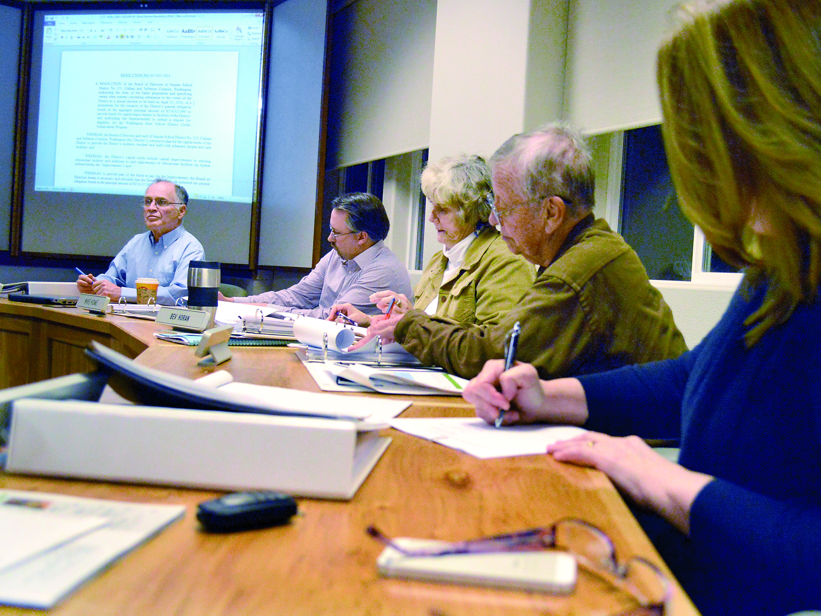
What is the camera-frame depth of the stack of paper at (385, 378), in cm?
123.6
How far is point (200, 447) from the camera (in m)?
0.596
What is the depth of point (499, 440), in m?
0.916
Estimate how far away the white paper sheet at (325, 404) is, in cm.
101.1
